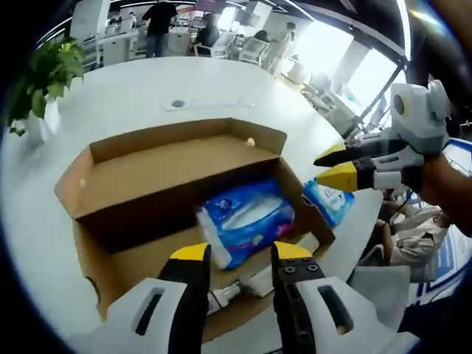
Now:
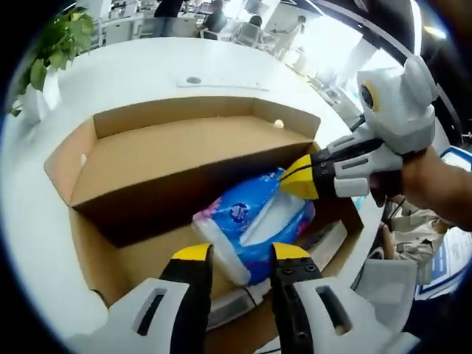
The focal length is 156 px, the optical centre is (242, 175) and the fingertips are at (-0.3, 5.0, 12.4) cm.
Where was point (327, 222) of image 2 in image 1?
[298, 232]
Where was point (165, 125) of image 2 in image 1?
[152, 149]
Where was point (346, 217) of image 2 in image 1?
[317, 229]
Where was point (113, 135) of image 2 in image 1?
[108, 160]
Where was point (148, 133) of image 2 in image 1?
[138, 157]
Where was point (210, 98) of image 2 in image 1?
[190, 122]
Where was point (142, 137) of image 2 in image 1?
[133, 161]
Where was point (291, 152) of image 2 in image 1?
[260, 167]
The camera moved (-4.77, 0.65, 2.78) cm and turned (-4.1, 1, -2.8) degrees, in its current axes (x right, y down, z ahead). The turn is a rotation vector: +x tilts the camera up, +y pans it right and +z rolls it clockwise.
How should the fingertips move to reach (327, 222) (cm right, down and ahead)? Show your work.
Same point in image 1: (298, 232)
Lens distortion: too large to triangulate
Depth by eye: about 21.0 cm
Right of the camera: about 13.3 cm
Down from the camera: about 7.3 cm
From the fingertips = (right, down, depth) - fingertips = (13.3, 7.3, 21.0) - (-0.3, 5.0, 12.4) = (13.6, 2.3, 8.6) cm
Is that point where the fingertips would close? no
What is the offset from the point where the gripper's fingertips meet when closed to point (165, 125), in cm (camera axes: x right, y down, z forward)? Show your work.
Same point in image 1: (152, 149)
Lens distortion: too large to triangulate
Depth by eye: about 20.7 cm
Right of the camera: about -11.6 cm
Down from the camera: about -7.7 cm
From the fingertips = (right, down, depth) - fingertips = (-11.6, -7.7, 20.7) - (-0.3, 5.0, 12.4) = (-11.3, -12.7, 8.3) cm
Is that point where the fingertips would close? no
